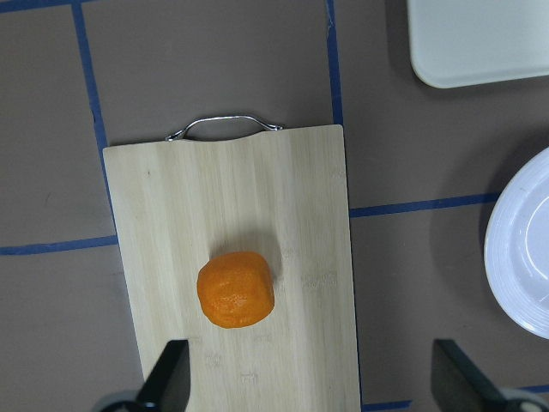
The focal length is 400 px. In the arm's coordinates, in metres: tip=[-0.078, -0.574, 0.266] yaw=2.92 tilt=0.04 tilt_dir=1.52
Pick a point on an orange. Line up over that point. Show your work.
Orange: pixel (235, 281)
Going straight down, the gripper lands at: (288, 224)
Error right in the picture ≈ -0.050 m
Error up in the picture ≈ -0.038 m
Picture right, in the arm's axes = (cos(yaw), sin(yaw)) = (cos(2.92), sin(2.92)) = (-0.976, 0.220)
Picture up, in the arm's axes = (-sin(yaw), cos(yaw)) = (-0.220, -0.976)
Move = error right × picture right + error up × picture up = -0.050 × (-0.976, 0.220) + (-0.038) × (-0.220, -0.976) = (0.057, 0.026) m
Target = tip + move = (-0.078, -0.574) + (0.057, 0.026) = (-0.021, -0.548) m
Distance to move = √(0.057² + 0.026²) = 0.063 m
Lined up already (within 0.02 m)? 0.063 ≥ 0.02, so no
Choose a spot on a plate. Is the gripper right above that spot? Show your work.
Plate: pixel (517, 233)
Going straight down, the gripper lands at: (288, 224)
Error right in the picture ≈ 0.232 m
Error up in the picture ≈ -0.011 m
Picture right, in the arm's axes = (cos(yaw), sin(yaw)) = (cos(2.92), sin(2.92)) = (-0.976, 0.220)
Picture up, in the arm's axes = (-sin(yaw), cos(yaw)) = (-0.220, -0.976)
Move = error right × picture right + error up × picture up = 0.232 × (-0.976, 0.220) + (-0.011) × (-0.220, -0.976) = (-0.224, 0.062) m
Target = tip + move = (-0.078, -0.574) + (-0.224, 0.062) = (-0.302, -0.512) m
Distance to move = √((-0.224)² + 0.062²) = 0.232 m
Lined up (within 0.02 m)? 0.232 ≥ 0.02, so no
